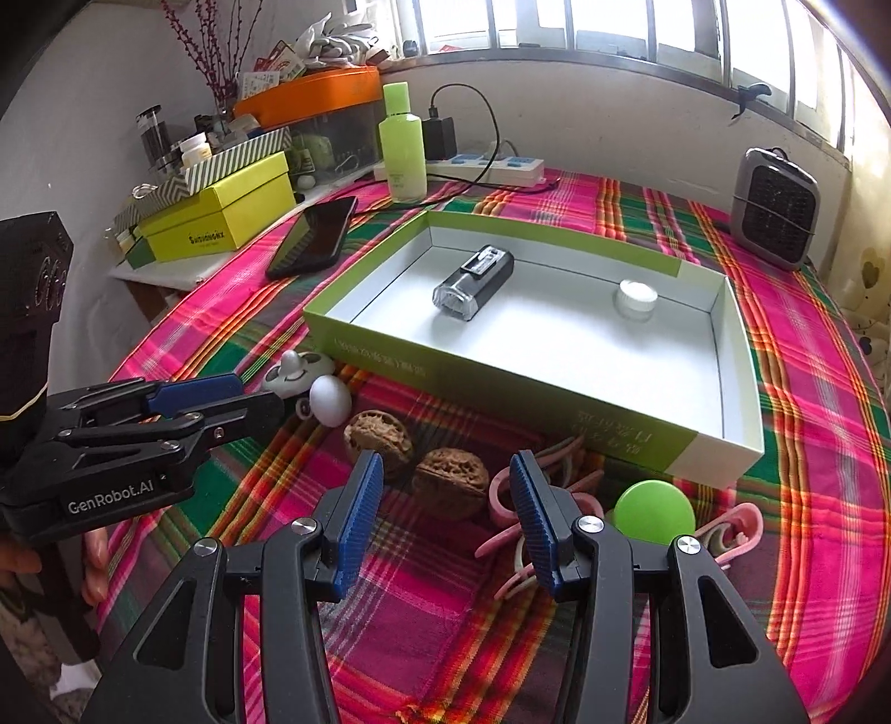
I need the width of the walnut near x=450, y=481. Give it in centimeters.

about 2.8 cm

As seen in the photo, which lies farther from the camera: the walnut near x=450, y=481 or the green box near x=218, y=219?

the green box

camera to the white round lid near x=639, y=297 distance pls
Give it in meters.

about 0.184 m

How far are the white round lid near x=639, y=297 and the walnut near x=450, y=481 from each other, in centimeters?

about 16.0 cm

